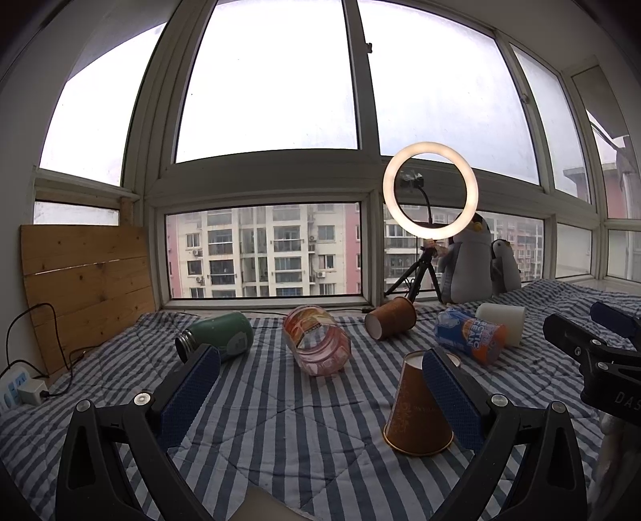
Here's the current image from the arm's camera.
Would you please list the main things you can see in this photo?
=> In view are a quilt, cups, a green container, a pink-tinted clear jar, a blue and orange cylinder, a ring light on a tripod, plush penguins, a wooden panel, a white power strip with a black cable, windows, buildings outside and black gripper parts.
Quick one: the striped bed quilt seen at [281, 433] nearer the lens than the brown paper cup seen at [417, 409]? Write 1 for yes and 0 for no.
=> 0
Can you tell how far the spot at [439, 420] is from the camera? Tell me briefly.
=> The spot at [439, 420] sits about 167mm away.
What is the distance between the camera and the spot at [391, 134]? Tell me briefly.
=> Around 712mm.
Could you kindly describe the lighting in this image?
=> The sky through the windows is bright and washed out, while the room inside is rather dim apart from a glowing warm light.
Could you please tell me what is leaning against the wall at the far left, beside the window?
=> It is a panel made of wooden boards.
